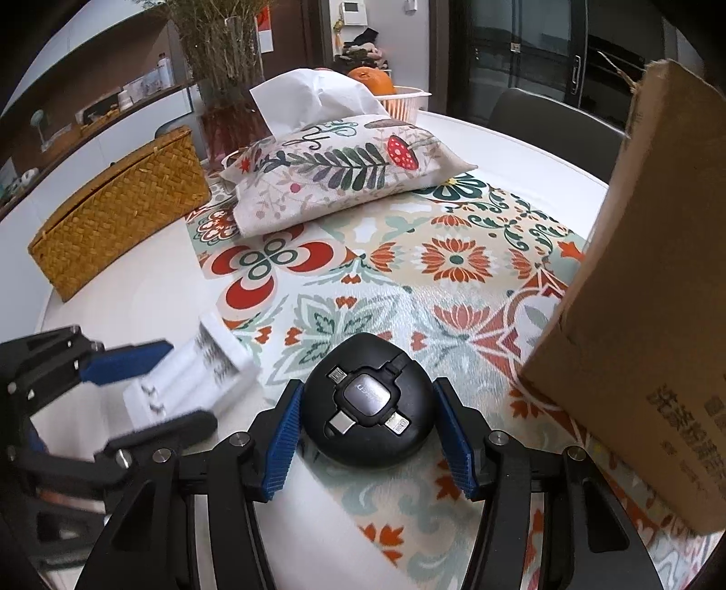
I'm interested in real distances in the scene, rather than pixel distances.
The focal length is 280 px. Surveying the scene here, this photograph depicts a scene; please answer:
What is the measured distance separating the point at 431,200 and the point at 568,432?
215 millimetres

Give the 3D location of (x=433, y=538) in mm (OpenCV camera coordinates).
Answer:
(27, 91, 83)

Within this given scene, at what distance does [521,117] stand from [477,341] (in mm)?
608

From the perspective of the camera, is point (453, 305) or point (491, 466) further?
point (453, 305)

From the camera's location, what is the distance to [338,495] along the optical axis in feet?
0.32

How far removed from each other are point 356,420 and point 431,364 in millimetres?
56

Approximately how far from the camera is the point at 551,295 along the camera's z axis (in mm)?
160

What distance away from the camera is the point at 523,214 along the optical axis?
0.744ft

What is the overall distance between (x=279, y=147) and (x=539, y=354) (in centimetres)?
22.5

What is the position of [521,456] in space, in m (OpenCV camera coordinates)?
(0.044, 0.041, 0.064)

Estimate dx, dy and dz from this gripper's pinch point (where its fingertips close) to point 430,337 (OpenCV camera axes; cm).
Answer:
(3.2, -2.3, 1.7)

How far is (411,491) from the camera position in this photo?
0.320 ft

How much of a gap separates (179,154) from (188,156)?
1.2cm

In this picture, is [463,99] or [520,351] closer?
[520,351]

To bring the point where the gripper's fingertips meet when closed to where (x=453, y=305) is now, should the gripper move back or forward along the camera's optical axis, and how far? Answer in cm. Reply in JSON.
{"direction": "forward", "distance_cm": 2.9}

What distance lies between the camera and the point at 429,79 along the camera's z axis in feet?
3.84

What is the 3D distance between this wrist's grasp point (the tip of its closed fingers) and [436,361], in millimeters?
36

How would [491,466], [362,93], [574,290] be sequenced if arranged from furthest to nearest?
[362,93] → [574,290] → [491,466]

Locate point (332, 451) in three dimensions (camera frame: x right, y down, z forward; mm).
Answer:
(-13, 51, 93)

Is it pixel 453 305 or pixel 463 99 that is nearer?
pixel 453 305

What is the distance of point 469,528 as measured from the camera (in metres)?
0.08

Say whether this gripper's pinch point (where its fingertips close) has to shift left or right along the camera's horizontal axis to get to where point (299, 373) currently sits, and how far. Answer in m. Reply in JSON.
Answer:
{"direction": "left", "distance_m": 0.035}

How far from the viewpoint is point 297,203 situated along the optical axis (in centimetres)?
18.7

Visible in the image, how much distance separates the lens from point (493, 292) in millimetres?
163

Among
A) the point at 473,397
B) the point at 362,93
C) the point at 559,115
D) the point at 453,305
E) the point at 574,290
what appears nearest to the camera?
the point at 574,290

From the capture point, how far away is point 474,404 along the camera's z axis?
120mm

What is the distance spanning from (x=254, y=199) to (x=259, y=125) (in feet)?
0.87
